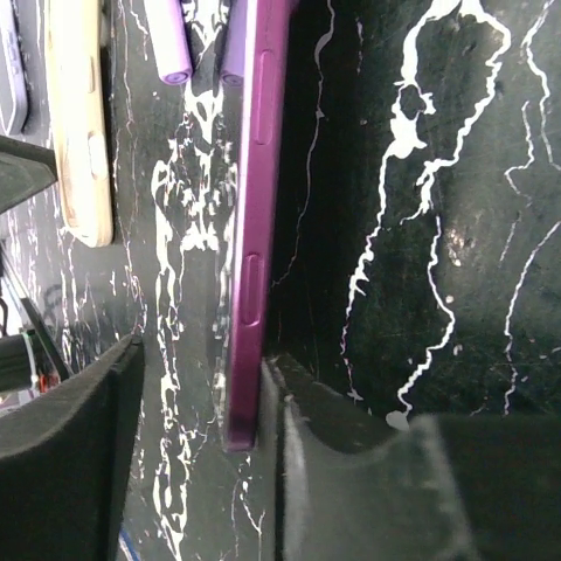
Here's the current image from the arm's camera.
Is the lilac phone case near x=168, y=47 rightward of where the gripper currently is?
no
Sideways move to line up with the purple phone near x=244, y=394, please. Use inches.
About 0.5in to the right.
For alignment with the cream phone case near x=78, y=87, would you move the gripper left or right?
My answer: left.
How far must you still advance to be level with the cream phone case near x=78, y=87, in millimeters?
178mm ahead.
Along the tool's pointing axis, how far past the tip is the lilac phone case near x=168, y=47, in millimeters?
Still 102mm.
